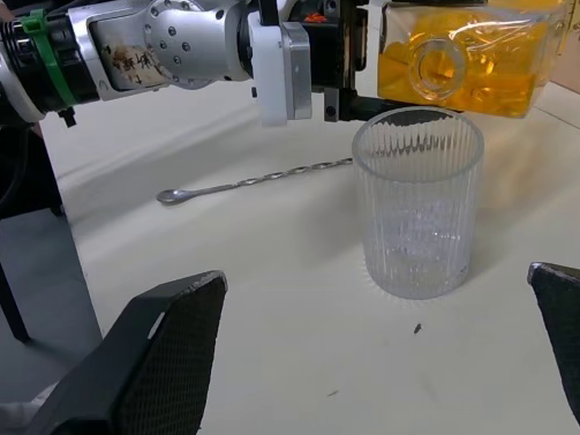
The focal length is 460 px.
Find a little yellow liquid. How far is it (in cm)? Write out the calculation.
Pixel: (482, 68)
Opposite edges: (384, 49), (543, 70)
Size in pixels = sqrt((543 - 384)^2 + (70 - 49)^2) = 160 px
Real size ≈ 8.6 cm
Distance from the camera = focal length * real size / size in pixels = 460 * 8.6 / 160 = 24.7 cm
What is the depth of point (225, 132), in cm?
42.8
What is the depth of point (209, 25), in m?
0.26
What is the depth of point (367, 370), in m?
0.25
